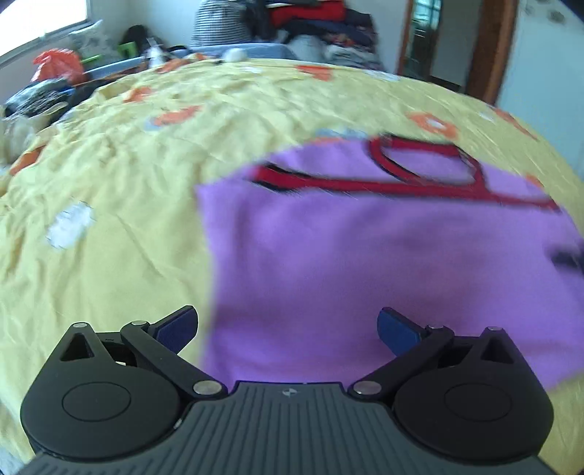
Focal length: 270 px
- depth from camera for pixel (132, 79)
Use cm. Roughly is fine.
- ~51 cm
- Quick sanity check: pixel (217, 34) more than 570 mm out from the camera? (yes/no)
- yes
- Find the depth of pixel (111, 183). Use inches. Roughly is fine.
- ~10 in
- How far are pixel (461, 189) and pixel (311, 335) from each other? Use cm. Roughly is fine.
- ~23 cm
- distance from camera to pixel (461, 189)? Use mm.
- ~250 mm
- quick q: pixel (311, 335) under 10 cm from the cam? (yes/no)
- no
